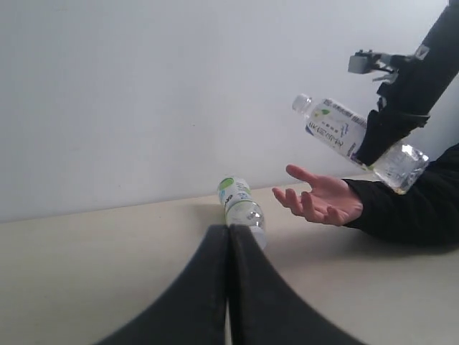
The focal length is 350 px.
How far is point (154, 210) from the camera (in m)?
0.710
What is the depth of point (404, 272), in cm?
57.3
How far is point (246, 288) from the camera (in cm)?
7.8
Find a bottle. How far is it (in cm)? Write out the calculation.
Location: (343, 125)
Opposite edges: (344, 157), (366, 124)
Span in the image = √((366 − 344)² + (157 − 124)²) = 40 px
Actual span ≈ 4.7 cm
Depth = focal length × actual span / span in the image = 350 × 4.7 / 40 = 41.1 cm
